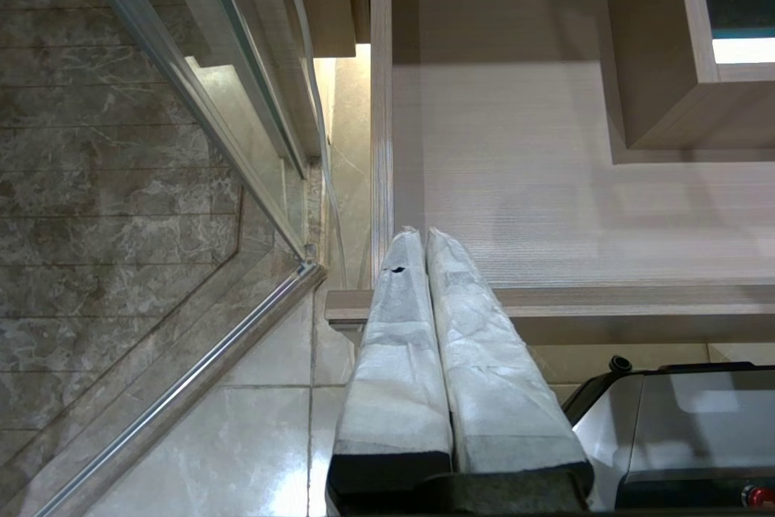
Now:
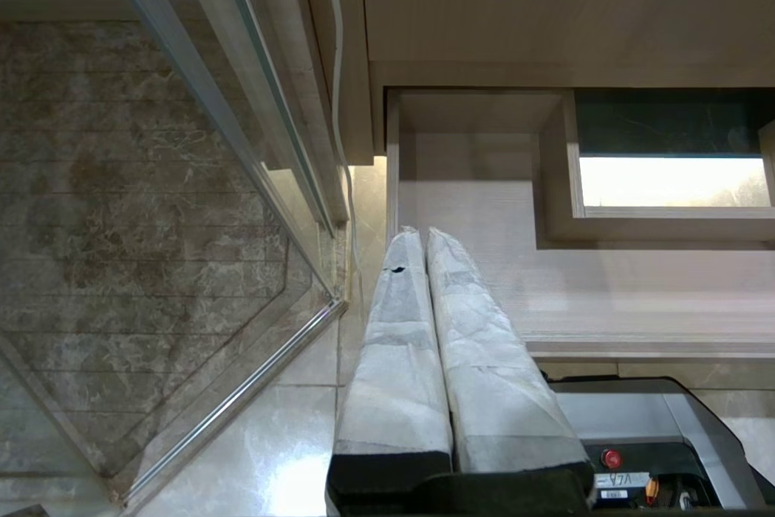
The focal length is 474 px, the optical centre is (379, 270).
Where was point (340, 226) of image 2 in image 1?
[314, 164]
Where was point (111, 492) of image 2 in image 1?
out of view
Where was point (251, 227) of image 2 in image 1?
[192, 169]
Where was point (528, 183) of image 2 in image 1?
[595, 65]
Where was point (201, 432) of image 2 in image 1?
[112, 457]
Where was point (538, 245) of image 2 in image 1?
[615, 158]
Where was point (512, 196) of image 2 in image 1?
[571, 85]
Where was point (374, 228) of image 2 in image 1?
[361, 168]
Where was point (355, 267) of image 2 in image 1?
[335, 221]
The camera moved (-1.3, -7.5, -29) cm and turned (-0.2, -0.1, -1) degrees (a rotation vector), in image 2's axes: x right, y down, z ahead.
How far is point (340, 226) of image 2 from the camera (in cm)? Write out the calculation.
Match in image 1: (314, 164)
Lens distortion: small
Corrected for the turn = (314, 164) rotated by (0.2, 0.1, 1) degrees = (317, 161)
Shift in y = 161 - 226 = -65 px
Pixels from centre = 161 - 270 = -109 px
Depth = (focal length · move down - pixels from centre · move ahead) / shift = (474 · (-7.5) - (-109) · (-29)) / (-65) = (-3555 - 3161) / (-65) = -6716 / (-65) = 103.3 cm
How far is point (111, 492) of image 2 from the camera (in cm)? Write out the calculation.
Match in image 1: out of view, so can't triangulate
Estimated depth ≈ 91.0 cm
